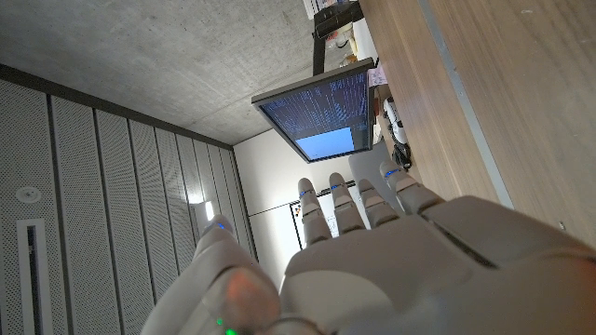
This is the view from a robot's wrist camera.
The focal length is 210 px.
**From where this photo was taken, how far away is the spot at pixel [101, 117]? Round it.**
1.3 meters

**Give the 3D distance separating the spot at pixel [101, 117] and the spot at pixel [100, 273]. Round it.**
0.9 meters

**Which one's nearer, the spot at pixel [89, 96] or the spot at pixel [78, 46]?**
the spot at pixel [78, 46]

**How much distance separates the camera from the spot at pixel [100, 273]? Round it.**
1.1 meters

**What distance is the spot at pixel [120, 103] from the camera at? Round it.**
1.5 meters

**Any idea how far the spot at pixel [88, 90] is from the spot at pixel [282, 234]? Round it.**
1.9 meters

**Say how far the spot at pixel [120, 103] is from the spot at pixel [78, 46]. Round it.**
0.5 meters

